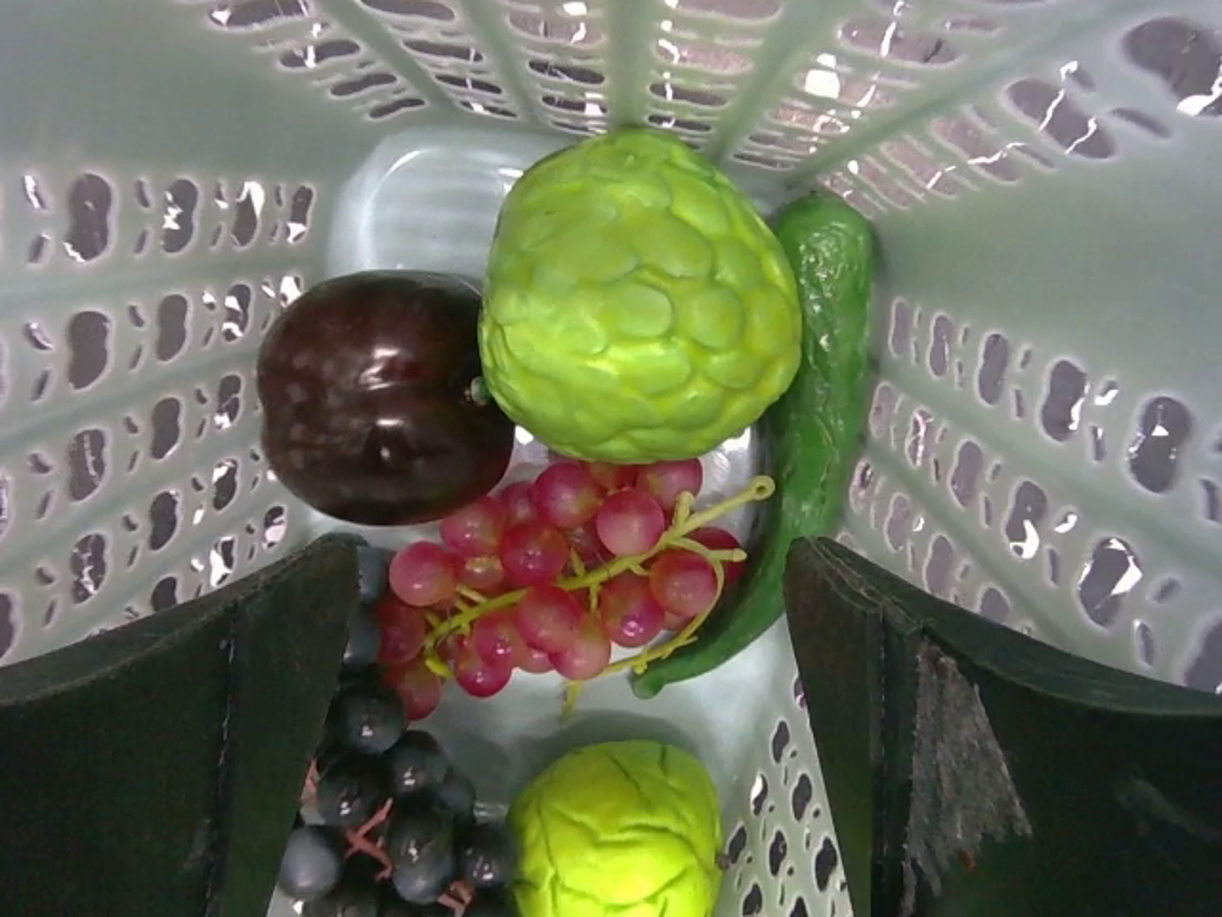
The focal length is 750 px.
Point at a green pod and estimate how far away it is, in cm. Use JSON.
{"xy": [818, 411], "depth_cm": 19.6}
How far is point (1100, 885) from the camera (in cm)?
6.5
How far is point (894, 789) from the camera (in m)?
0.099
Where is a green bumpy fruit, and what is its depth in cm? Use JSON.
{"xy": [640, 316], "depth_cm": 14.2}
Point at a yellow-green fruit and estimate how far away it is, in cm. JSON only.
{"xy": [621, 831], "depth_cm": 21.0}
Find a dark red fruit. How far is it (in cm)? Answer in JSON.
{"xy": [379, 392], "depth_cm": 16.6}
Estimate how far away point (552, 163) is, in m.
0.153
